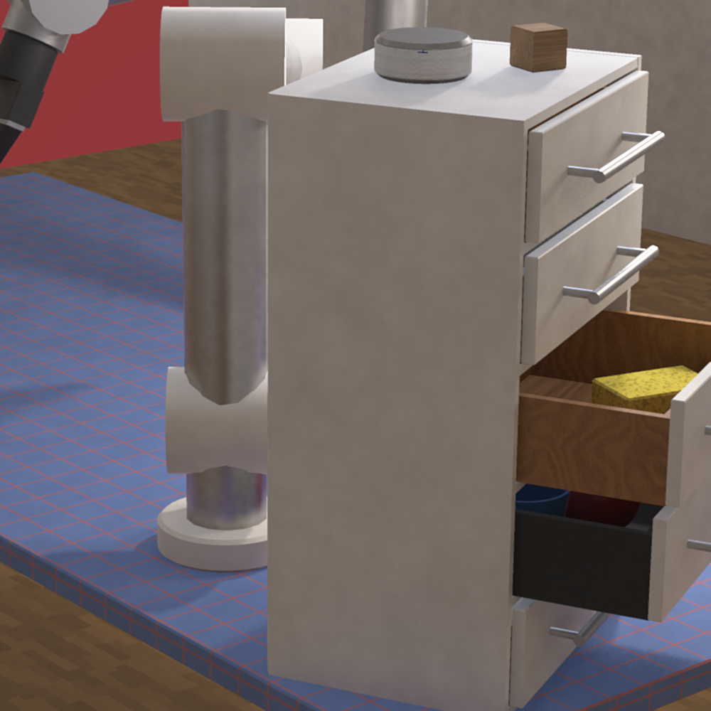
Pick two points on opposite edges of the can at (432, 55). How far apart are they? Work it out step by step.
Actual span ≈ 8.4 cm
Opposite edges: (374, 55), (471, 55)
Span in pixels = 471 - 374 = 97 px
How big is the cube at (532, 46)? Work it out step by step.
Actual span ≈ 5.0 cm
Opposite edges: (509, 46), (566, 48)
Span in pixels = √((566 - 509)² + (48 - 46)²) = 57 px
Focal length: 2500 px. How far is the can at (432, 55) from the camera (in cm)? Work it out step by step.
Distance = focal length × actual span / span in pixels = 2500 × 8.4 / 97 = 216.5 cm
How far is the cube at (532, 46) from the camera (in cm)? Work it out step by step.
Distance = focal length × actual span / span in pixels = 2500 × 5.0 / 57 = 219.3 cm
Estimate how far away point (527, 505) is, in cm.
214.3
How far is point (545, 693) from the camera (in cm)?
222.8
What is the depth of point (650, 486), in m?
2.069
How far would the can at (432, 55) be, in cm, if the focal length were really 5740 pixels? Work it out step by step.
Distance = focal length × actual span / span in pixels = 5740 × 8.4 / 97 = 497.1 cm
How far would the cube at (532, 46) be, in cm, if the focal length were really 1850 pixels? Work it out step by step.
Distance = focal length × actual span / span in pixels = 1850 × 5.0 / 57 = 162.3 cm
